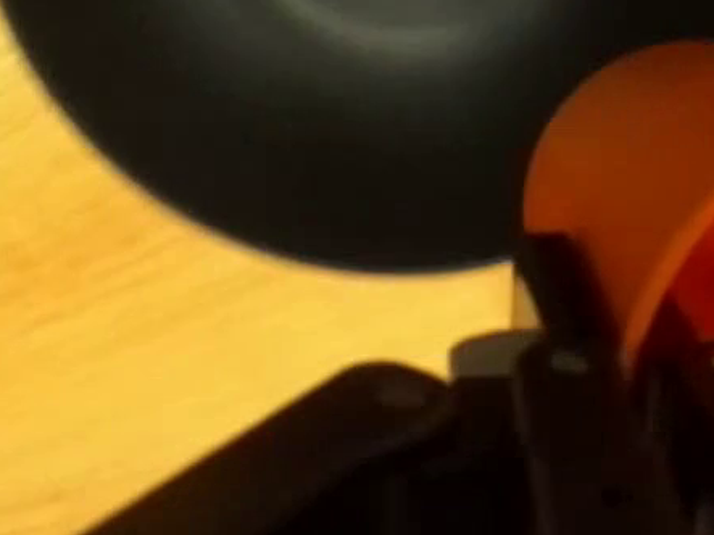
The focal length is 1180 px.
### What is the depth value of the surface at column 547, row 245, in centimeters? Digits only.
16.2

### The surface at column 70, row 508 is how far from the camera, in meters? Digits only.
0.453

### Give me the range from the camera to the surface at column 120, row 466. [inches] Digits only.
17.3

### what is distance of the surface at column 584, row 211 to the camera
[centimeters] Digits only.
17.2

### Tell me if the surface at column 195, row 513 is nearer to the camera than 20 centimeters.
yes

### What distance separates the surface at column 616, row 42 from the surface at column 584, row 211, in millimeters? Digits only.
133

